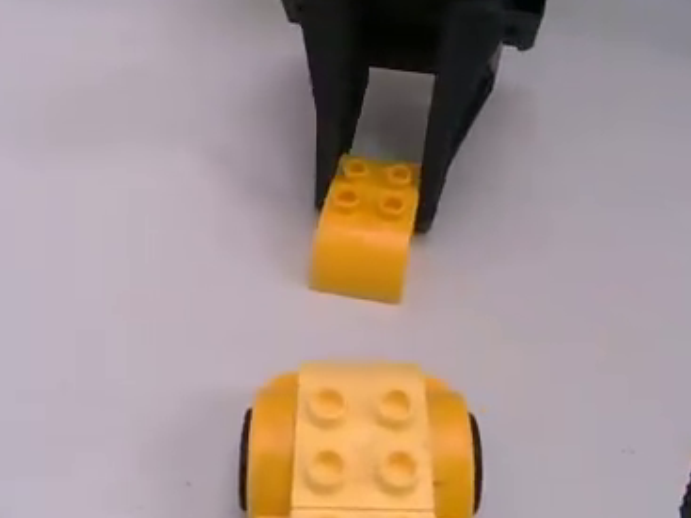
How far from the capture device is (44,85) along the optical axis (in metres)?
0.334

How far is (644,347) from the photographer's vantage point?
0.797ft

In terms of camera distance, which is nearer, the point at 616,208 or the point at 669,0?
the point at 616,208

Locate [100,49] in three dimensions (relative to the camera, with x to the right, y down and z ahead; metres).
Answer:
(-0.121, -0.103, 0.355)

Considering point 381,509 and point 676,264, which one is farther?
point 676,264

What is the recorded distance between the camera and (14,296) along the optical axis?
251mm

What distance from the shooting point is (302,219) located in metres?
0.279

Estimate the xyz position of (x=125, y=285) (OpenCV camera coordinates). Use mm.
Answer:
(-77, 9, 256)

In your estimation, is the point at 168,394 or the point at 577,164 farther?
the point at 577,164

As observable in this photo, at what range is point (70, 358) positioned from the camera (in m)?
0.234

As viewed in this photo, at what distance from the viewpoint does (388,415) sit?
0.178 metres

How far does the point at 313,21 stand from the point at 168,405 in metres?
0.137

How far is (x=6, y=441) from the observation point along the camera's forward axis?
21.5 cm

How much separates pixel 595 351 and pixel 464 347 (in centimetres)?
4.3

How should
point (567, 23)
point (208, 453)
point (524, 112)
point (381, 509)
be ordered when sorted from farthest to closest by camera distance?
point (567, 23)
point (524, 112)
point (208, 453)
point (381, 509)

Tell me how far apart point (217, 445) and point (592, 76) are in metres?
0.248

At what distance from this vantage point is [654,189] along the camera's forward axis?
0.296 metres

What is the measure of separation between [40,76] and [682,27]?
32.7 centimetres

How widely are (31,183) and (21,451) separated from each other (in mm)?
119

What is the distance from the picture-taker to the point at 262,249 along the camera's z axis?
269 mm

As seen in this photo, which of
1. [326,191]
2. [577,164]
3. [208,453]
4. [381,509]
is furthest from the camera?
[577,164]

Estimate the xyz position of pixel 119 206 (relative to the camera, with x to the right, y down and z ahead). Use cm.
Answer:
(-8.7, -2.0, 28.2)

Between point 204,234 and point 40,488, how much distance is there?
0.341ft
